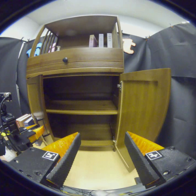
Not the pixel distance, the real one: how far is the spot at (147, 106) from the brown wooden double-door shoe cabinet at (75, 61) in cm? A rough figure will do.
About 38 cm, straight-line.

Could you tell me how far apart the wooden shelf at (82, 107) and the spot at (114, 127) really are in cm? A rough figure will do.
That's roughly 27 cm.

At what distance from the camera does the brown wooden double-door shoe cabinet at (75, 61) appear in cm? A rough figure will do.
The depth is 39 cm.

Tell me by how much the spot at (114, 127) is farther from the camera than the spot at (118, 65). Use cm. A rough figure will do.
Estimated 18 cm.

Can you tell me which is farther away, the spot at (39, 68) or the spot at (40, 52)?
The spot at (40, 52) is further.

